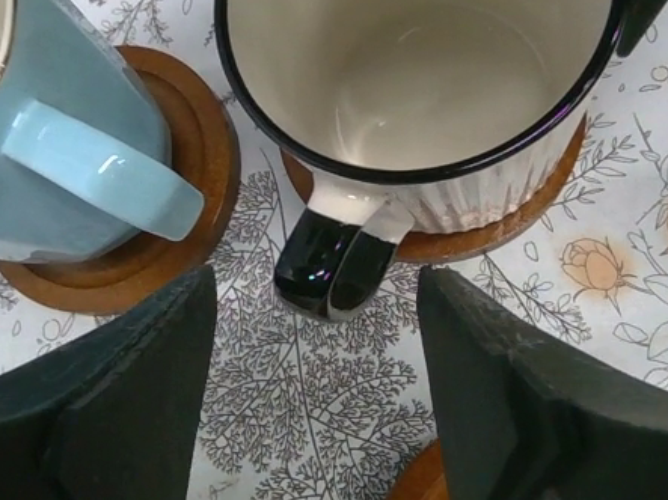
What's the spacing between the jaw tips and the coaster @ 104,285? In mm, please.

123 mm

